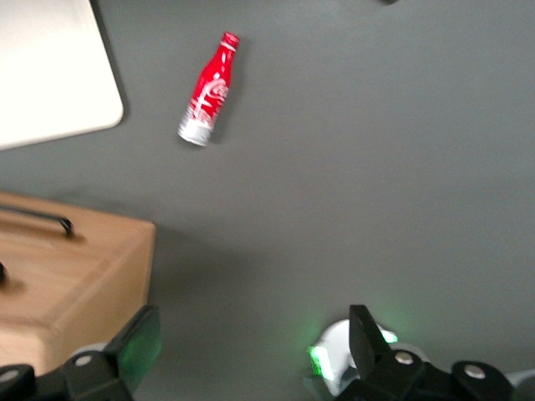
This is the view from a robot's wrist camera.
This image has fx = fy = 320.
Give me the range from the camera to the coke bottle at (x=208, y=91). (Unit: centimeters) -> 52.4
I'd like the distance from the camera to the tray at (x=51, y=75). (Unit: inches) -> 21.6
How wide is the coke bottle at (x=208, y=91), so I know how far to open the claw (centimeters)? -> 5.1
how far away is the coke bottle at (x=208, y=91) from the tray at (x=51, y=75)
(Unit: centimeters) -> 28.0
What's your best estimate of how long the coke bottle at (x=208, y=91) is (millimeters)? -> 190
